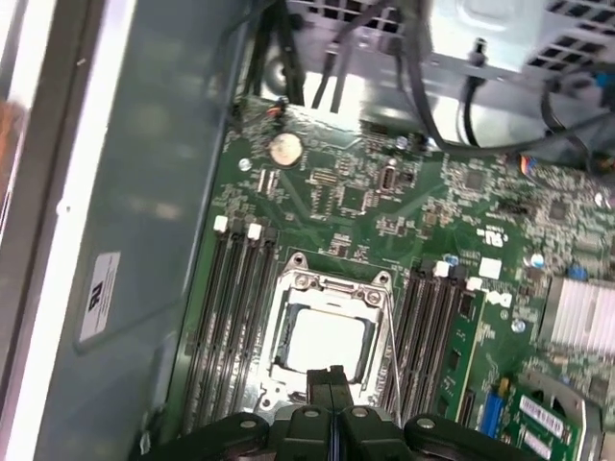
The range from the camera to the point at (183, 122) is 17.6 centimeters.
The seated cpu located at (327, 340) sits 23.5 centimeters from the camera.
The cpu cover located at (332, 289) has a depth from the camera of 23.8 centimeters.
Seen from the camera, the finned silver heatsink located at (581, 318) lies at a depth of 23.5 centimeters.
The 3D distance between the cpu cover located at (332, 289) and the green board located at (346, 202) comes to 5.6 centimeters.
From the look of it, the green board located at (346, 202) is 24.4 centimeters from the camera.
Looking through the camera, the point at (553, 318) is about 23.5 centimeters away.
